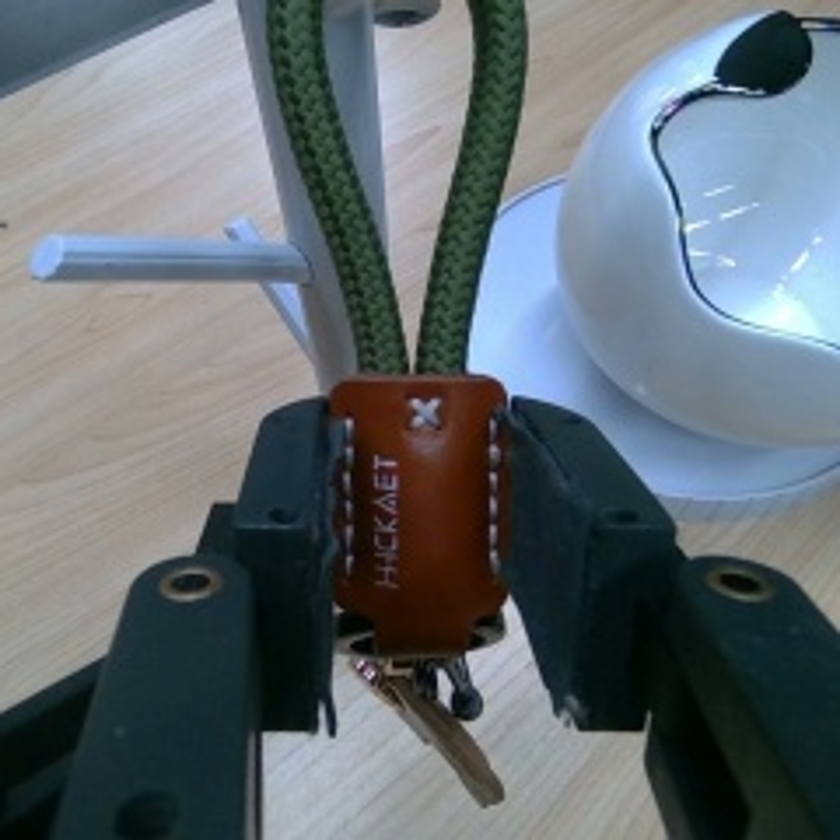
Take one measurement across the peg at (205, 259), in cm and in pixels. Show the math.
Physical size ≈ 4.8 cm
Edge pixels: (33, 256), (306, 262)
Apparent size = √((306 - 33)² + (262 - 256)²) = 273 px
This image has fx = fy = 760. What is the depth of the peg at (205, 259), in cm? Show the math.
Depth = focal length · physical size / apparent size = 760 · 4.8 / 273 = 13.4 cm
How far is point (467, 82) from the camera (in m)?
0.40
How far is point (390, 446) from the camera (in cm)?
9.9
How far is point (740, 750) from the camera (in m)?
0.06
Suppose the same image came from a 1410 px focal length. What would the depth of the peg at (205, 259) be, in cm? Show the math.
Depth = focal length · physical size / apparent size = 1410 · 4.8 / 273 = 24.8 cm
